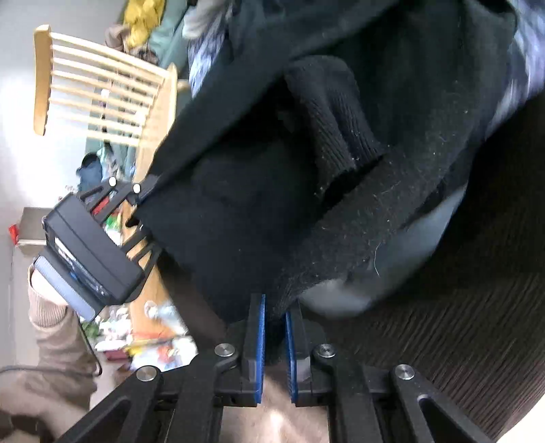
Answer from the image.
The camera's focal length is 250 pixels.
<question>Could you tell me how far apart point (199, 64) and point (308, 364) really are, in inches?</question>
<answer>Somewhere around 22.8 in.</answer>
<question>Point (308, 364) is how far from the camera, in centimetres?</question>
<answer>I'd say 6.3 cm.</answer>
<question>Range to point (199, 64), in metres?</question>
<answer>Estimated at 0.445 m.</answer>
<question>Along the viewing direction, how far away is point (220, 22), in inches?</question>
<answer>Roughly 15.5 in.</answer>
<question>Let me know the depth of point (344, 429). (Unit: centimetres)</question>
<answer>Roughly 3.9 cm from the viewpoint.</answer>
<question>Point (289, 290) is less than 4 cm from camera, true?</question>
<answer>nope</answer>
